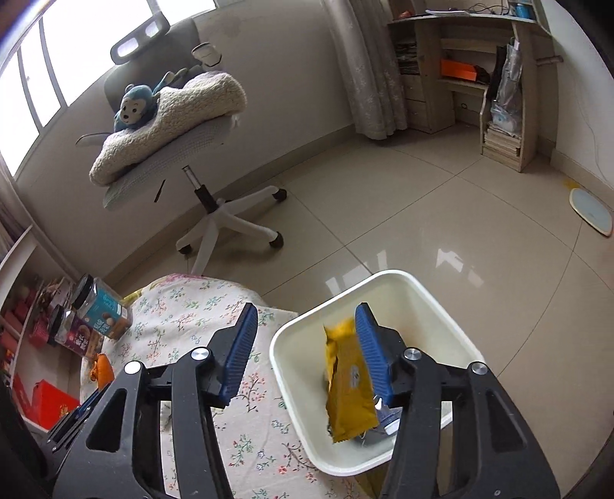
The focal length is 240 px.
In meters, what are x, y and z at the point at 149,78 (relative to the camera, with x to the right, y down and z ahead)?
(-0.667, -0.732, 0.630)

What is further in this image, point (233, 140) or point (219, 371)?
point (233, 140)

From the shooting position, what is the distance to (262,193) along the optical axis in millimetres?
1011

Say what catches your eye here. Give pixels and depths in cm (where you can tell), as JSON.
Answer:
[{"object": "bin", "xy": [292, 388], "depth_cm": 26.9}, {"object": "yellow snack wrapper", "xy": [347, 388]}]

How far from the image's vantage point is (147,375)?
62mm

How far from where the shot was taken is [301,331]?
0.32 m

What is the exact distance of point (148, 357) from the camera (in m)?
0.35

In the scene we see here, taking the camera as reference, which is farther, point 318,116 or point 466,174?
point 318,116

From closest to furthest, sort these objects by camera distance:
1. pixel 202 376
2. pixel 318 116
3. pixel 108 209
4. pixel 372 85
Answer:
1. pixel 202 376
2. pixel 108 209
3. pixel 372 85
4. pixel 318 116

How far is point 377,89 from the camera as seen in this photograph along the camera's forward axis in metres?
0.94

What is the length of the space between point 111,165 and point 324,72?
45.95 inches

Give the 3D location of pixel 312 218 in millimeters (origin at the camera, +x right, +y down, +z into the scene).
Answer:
(21, -123, 909)

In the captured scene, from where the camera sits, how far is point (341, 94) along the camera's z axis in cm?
116.9

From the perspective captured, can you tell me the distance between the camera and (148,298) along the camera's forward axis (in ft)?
1.54

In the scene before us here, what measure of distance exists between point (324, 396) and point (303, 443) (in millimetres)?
207

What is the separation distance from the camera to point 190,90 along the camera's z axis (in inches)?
17.31

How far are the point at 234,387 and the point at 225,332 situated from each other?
0.03m

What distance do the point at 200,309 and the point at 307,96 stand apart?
3.974 feet
